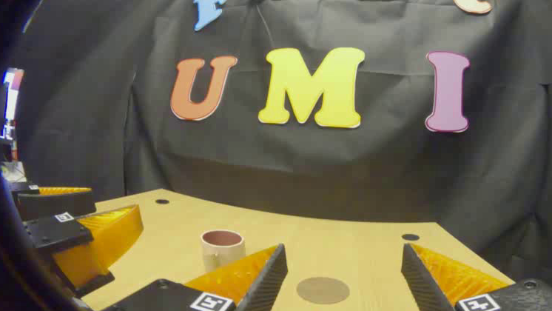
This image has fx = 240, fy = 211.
Quick one: the spot at <240, 209> or the spot at <289, 241>, which is farther out from the camera?
Answer: The spot at <240, 209>
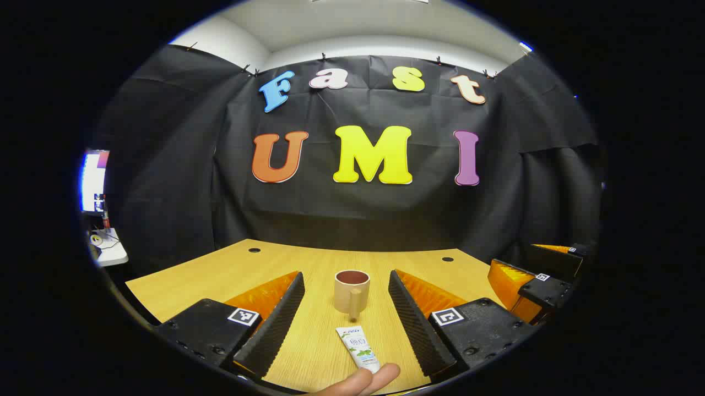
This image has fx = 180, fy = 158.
Quick one: the spot at <396, 164> or the spot at <254, 284>, which is farther out from the camera?
Answer: The spot at <396, 164>
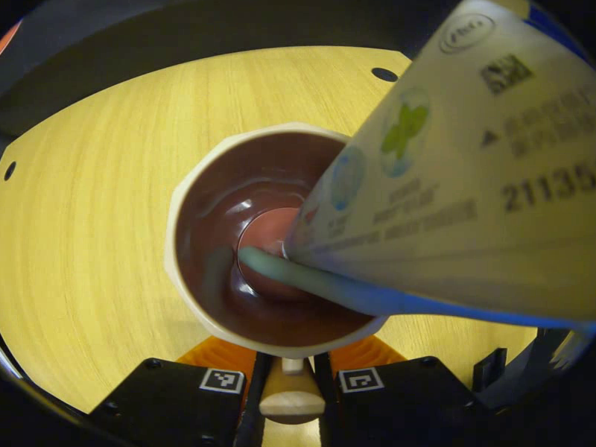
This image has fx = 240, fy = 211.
Quick one: the spot at <159, 149> or the spot at <390, 59>, which is farther out from the camera?
Answer: The spot at <390, 59>
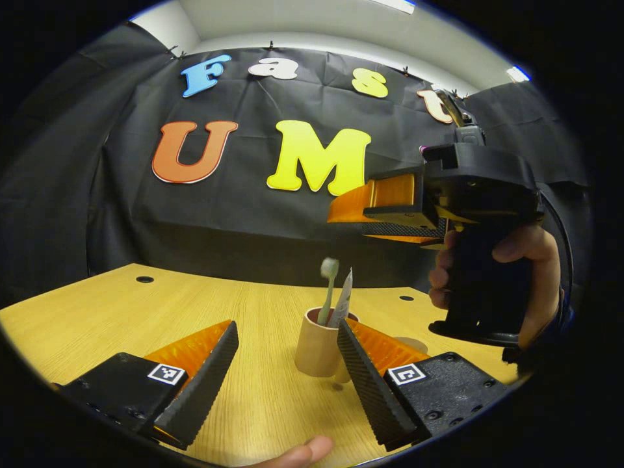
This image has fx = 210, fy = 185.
Quick one: the spot at <255, 383> or the spot at <383, 142>, which is farther out from the camera?
Answer: The spot at <383, 142>
